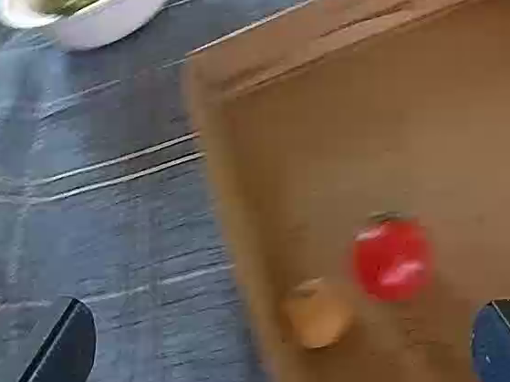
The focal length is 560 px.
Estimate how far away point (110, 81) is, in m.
0.368
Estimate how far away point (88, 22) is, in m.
0.355
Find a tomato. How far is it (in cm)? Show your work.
Location: (390, 252)
Endpoints: (392, 216), (392, 301)
Span in pixels = 301 - 216 = 85 px
Real span ≈ 3.5 cm
Distance = focal length × real span / span in pixels = 560 × 3.5 / 85 = 23.1 cm
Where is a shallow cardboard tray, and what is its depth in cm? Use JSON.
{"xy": [455, 91], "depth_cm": 28.9}
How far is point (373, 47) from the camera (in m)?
0.322
